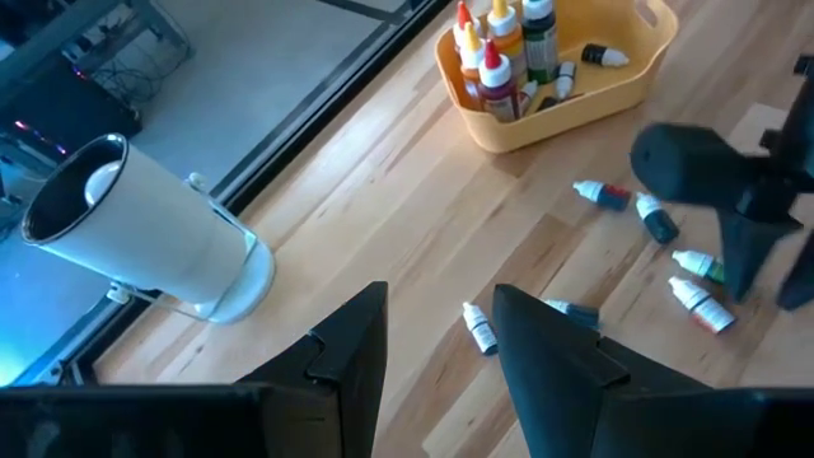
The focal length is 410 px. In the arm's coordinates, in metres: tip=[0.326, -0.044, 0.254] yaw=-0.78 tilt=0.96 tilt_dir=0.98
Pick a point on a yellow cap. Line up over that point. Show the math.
Yellow cap: pixel (471, 36)
Where the gripper would land: (509, 436)
Gap right in the image ~ 0.014 m, after correcting for the viewing angle (in raw pixels, the point is left of the landing spot)
Gap up in the image ~ 0.325 m
Image right, in the arm's axes = (cos(yaw), sin(yaw)) = (cos(-0.78), sin(-0.78)) = (0.711, -0.703)
Image up, in the arm's axes = (-sin(yaw), cos(yaw)) = (0.703, 0.711)
Move = gap right * image right + gap up * image up = 0.014 * (0.711, -0.703) + 0.325 * (0.703, 0.711) = (0.238, 0.221) m
New position = tip + move = (0.326, -0.044) + (0.238, 0.221) = (0.564, 0.177) m
Distance to move = sqrt(0.238**2 + 0.221**2) = 0.325 m
Lined up before the move (within 0.02 m)? 0.325 >= 0.02, so no
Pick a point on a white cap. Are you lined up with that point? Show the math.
White cap: pixel (688, 291)
Where the gripper would land: (509, 436)
Gap right in the image ~ 0.149 m
Gap up in the image ~ 0.093 m
Image right, in the arm's axes = (cos(yaw), sin(yaw)) = (cos(-0.78), sin(-0.78)) = (0.711, -0.703)
Image up, in the arm's axes = (-sin(yaw), cos(yaw)) = (0.703, 0.711)
Move = gap right * image right + gap up * image up = 0.149 * (0.711, -0.703) + 0.093 * (0.703, 0.711) = (0.171, -0.039) m
New position = tip + move = (0.326, -0.044) + (0.171, -0.039) = (0.497, -0.083) m
Distance to move = sqrt(0.171**2 + (-0.039)**2) = 0.175 m
Lined up (within 0.02 m)? 0.175 >= 0.02, so no
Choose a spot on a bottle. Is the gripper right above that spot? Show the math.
Bottle: pixel (532, 32)
Where the gripper would land: (509, 436)
Gap right in the image ~ 0.075 m
Gap up in the image ~ 0.354 m
Image right, in the arm's axes = (cos(yaw), sin(yaw)) = (cos(-0.78), sin(-0.78)) = (0.711, -0.703)
Image up, in the arm's axes = (-sin(yaw), cos(yaw)) = (0.703, 0.711)
Move = gap right * image right + gap up * image up = 0.075 * (0.711, -0.703) + 0.354 * (0.703, 0.711) = (0.302, 0.199) m
New position = tip + move = (0.326, -0.044) + (0.302, 0.199) = (0.628, 0.155) m
Distance to move = sqrt(0.302**2 + 0.199**2) = 0.362 m
Lined up (within 0.02 m)? 0.362 >= 0.02, so no
